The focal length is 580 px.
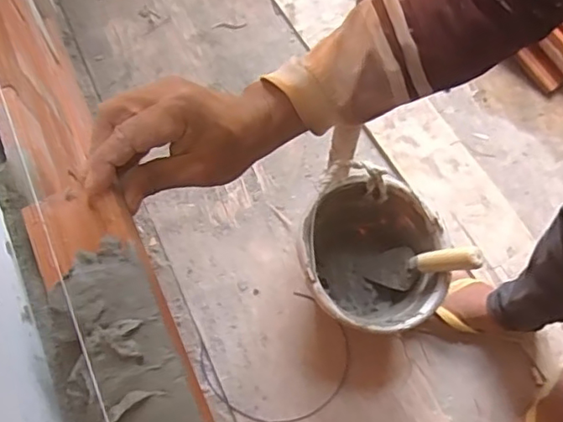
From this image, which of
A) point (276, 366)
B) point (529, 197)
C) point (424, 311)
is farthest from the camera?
point (529, 197)

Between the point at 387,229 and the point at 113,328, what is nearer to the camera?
the point at 113,328

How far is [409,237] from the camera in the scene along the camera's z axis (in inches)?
39.68

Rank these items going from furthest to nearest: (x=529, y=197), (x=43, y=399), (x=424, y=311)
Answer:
(x=529, y=197) → (x=424, y=311) → (x=43, y=399)

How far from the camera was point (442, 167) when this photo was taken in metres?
1.182

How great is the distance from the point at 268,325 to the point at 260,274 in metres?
0.097

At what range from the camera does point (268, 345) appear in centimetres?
103.3

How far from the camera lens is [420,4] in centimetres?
39.8

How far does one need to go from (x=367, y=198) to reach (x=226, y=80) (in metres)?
0.406

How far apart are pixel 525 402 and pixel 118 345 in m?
0.915

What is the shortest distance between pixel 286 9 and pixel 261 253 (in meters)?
0.557

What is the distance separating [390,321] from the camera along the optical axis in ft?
2.978

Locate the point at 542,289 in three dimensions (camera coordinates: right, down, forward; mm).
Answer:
(381, 114, 856)

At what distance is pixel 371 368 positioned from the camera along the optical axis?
102.9cm

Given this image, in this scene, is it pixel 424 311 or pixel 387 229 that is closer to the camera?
pixel 424 311

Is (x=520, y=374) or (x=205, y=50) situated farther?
(x=205, y=50)

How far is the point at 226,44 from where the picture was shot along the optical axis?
1.238 m

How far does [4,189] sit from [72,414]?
6.43 inches

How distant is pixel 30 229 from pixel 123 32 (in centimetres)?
95.2

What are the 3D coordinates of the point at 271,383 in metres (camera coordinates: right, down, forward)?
(-0.018, 0.303, 1.009)

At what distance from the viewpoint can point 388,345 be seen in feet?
3.414

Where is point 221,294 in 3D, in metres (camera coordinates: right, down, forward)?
(-0.112, 0.154, 1.065)

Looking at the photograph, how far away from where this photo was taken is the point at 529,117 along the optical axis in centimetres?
123.3
